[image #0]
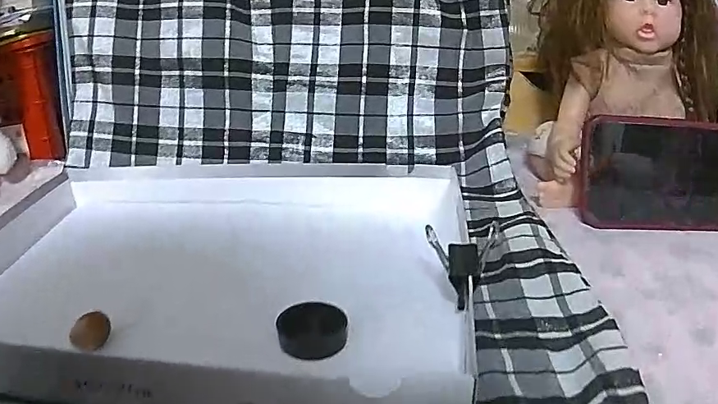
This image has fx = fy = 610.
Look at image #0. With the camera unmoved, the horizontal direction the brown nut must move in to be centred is right.
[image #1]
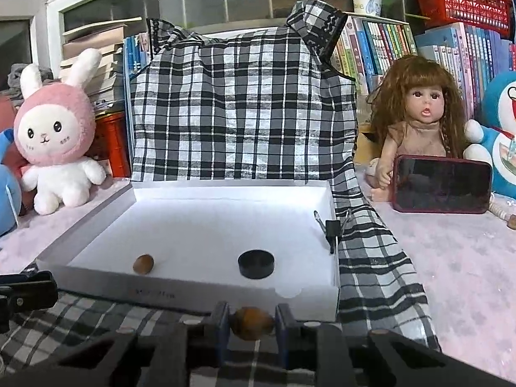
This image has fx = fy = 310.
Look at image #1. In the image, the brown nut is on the left.
